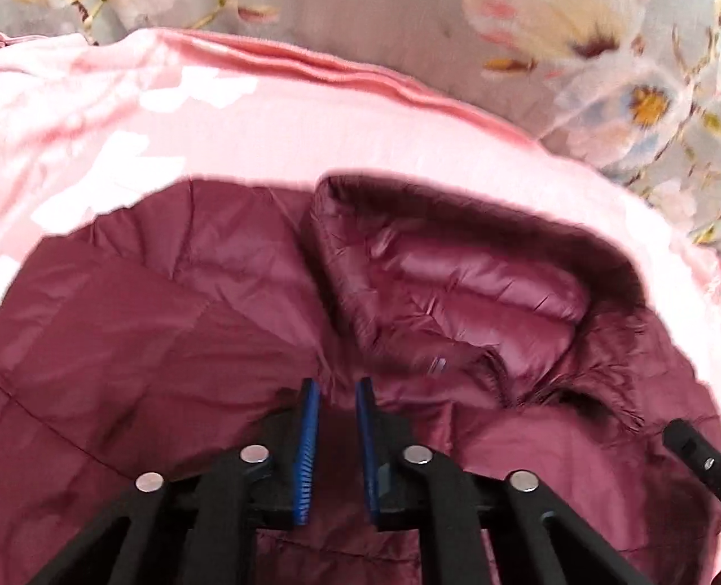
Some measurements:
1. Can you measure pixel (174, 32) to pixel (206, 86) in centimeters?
11.2 cm
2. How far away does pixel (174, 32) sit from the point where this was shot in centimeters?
27.1 cm
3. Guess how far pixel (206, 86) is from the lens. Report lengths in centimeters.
27.6 cm
